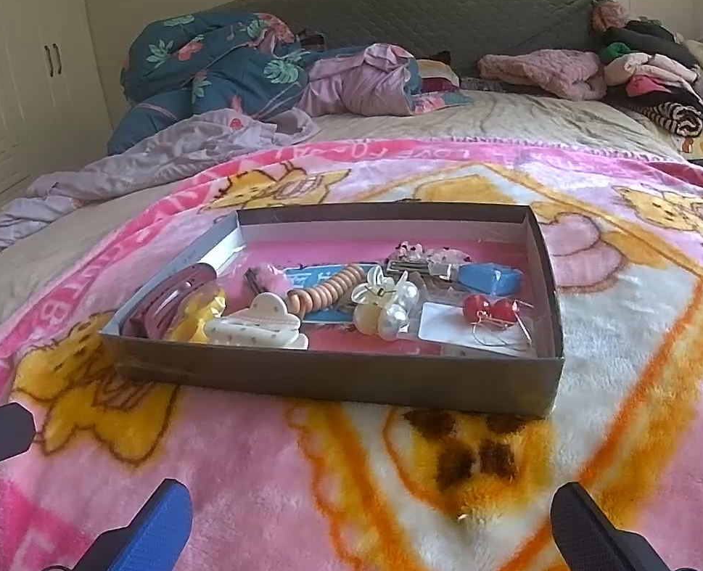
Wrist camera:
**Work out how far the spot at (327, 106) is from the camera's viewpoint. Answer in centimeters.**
134.9 centimeters

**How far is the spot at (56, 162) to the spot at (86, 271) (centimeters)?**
238.3 centimeters

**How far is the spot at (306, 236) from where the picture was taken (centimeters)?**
45.4 centimeters

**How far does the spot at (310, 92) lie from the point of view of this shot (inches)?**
52.2 inches

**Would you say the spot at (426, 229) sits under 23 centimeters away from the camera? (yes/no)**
No

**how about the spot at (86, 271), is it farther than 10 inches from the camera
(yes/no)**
Yes

